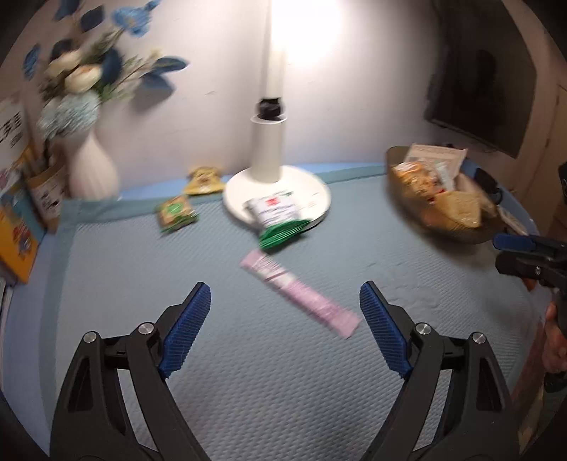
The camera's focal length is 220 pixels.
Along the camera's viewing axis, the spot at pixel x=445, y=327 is 7.3 inches out.
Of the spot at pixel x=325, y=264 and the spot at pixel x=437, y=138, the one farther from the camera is the spot at pixel x=437, y=138.
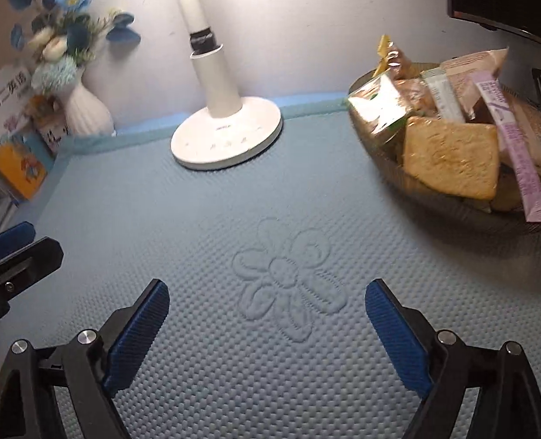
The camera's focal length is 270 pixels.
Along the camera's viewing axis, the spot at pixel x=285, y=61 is 15.1 inches out.
